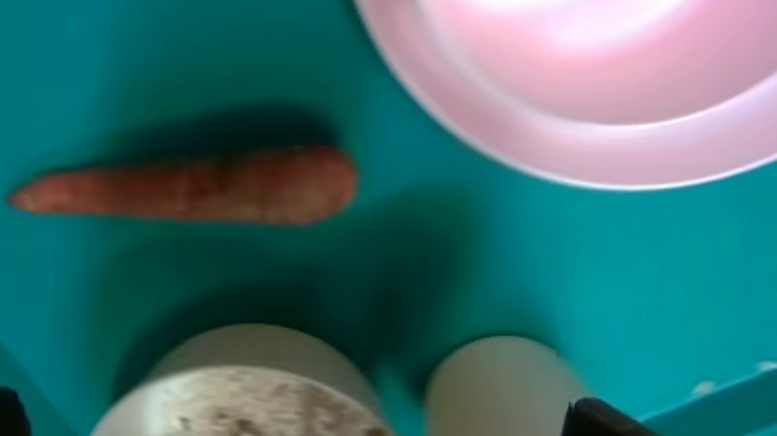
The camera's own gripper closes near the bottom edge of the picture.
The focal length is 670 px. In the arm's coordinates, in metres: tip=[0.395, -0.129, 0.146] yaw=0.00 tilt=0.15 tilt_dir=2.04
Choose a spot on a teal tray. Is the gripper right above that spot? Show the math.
Teal tray: at (193, 50)
Where the gripper would land: (321, 178)
Offset right in the picture ≈ -0.045 m
Offset up in the picture ≈ 0.036 m
Picture right, in the arm's axes = (cos(yaw), sin(yaw)) = (cos(0.00), sin(0.00)) = (1.000, 0.000)
Picture up, in the arm's axes = (-sin(yaw), cos(yaw)) = (0.000, 1.000)
Move = offset right * picture right + offset up * picture up = -0.045 * (1.000, 0.000) + 0.036 * (0.000, 1.000) = (-0.045, 0.036) m
Goal = tip + move = (0.395, -0.129) + (-0.045, 0.036) = (0.350, -0.093) m
Length of the move = sqrt((-0.045)^2 + 0.036^2) = 0.058 m
Lined up (within 0.02 m)? 0.058 >= 0.02, so no
